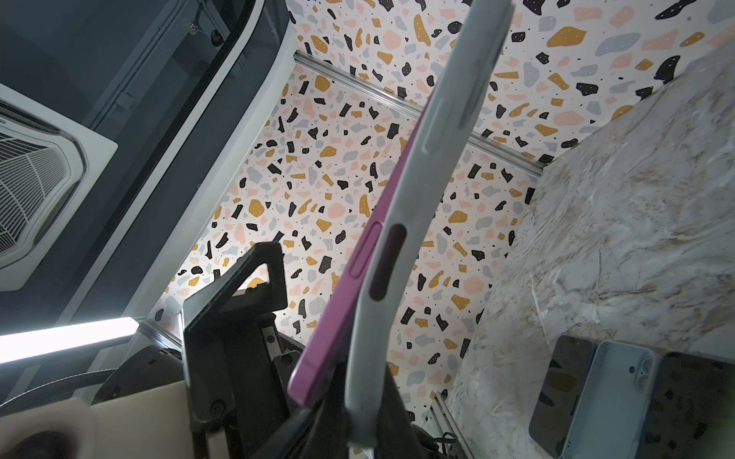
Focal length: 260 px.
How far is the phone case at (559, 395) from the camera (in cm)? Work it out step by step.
Actual size ≈ 5.2 cm
Endpoints: (541, 389), (578, 401)
Apparent size = √((578 - 541)² + (401 - 389)²) = 39 px
Distance from the camera = focal length × actual size / apparent size = 260 × 5.2 / 39 = 34.7 cm
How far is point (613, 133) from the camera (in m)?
0.535
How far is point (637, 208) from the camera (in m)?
0.389
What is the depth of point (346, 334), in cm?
7.8
